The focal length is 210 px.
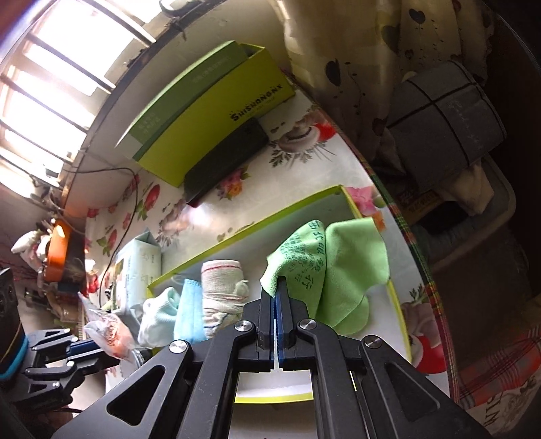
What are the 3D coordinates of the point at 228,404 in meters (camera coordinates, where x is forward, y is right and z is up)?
(0.045, -0.013, -0.053)

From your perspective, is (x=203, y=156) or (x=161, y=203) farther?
(x=161, y=203)

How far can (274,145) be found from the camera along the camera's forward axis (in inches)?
10.36

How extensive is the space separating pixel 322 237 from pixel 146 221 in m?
0.39

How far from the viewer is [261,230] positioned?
0.19 m

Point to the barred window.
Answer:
[51,68]

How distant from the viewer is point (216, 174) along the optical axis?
290 millimetres

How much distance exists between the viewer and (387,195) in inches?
6.64

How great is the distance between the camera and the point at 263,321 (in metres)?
0.09

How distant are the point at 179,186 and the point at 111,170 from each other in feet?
1.04

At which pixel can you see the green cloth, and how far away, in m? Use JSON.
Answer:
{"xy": [335, 267], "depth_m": 0.130}

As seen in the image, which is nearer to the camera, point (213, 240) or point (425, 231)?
point (213, 240)

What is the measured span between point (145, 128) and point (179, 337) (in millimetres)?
285

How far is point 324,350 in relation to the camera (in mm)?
63

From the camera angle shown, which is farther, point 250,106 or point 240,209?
point 250,106

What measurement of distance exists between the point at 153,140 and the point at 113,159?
30.2cm

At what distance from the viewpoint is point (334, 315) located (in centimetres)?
13.0

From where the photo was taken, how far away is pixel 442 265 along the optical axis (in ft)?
1.19

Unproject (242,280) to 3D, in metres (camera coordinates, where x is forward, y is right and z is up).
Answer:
(0.185, -0.025, -0.046)
